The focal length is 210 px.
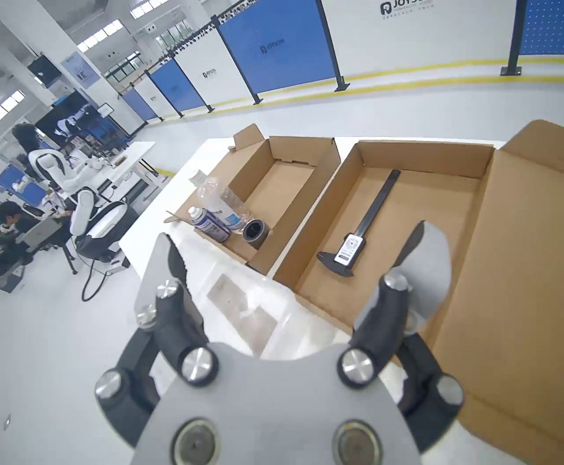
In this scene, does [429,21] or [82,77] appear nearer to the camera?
[429,21]

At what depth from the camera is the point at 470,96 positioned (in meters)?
1.43

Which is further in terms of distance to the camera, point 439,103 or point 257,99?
point 257,99

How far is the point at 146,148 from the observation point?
7.367 feet

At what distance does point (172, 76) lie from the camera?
4019 millimetres

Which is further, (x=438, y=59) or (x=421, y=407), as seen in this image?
(x=438, y=59)

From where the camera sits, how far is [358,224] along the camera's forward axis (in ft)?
1.23

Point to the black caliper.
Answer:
[362, 233]

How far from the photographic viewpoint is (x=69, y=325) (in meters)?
1.99

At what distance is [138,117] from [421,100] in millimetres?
7012

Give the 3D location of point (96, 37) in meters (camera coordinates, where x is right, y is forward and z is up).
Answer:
(-4.362, 4.397, 4.424)

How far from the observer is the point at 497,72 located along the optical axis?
142.6cm

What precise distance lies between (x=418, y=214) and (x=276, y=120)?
261.8cm

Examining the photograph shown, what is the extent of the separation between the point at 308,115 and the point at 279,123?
1.312 feet

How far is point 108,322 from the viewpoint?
174.4 centimetres

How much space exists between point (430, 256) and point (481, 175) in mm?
358

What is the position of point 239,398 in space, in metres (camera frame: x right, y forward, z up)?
(-0.011, 0.051, -0.044)

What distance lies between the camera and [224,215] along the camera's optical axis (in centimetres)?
44.9
